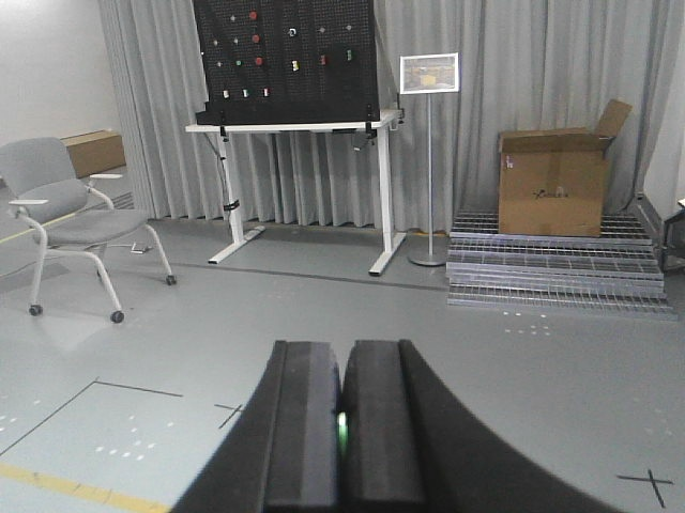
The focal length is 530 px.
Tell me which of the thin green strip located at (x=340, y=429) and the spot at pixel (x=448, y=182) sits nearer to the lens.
thin green strip located at (x=340, y=429)
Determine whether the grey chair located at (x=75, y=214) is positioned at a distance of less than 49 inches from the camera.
No
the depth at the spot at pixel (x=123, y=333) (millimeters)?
2447
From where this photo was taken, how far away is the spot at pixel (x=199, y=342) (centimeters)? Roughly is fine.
232
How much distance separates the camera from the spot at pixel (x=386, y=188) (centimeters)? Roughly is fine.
296
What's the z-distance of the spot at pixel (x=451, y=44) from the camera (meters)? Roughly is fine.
3.01
